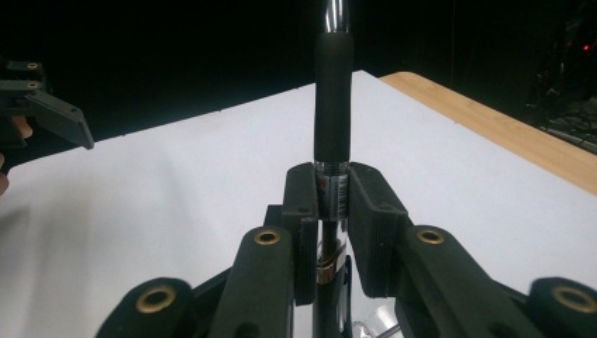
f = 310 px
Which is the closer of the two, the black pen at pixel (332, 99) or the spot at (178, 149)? black pen at pixel (332, 99)
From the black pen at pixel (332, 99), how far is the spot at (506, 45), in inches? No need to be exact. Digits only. 60
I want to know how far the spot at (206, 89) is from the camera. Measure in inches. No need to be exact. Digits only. 25
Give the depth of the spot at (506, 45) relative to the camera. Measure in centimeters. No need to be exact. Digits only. 126
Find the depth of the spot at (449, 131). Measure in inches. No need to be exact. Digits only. 14
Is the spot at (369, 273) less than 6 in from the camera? yes
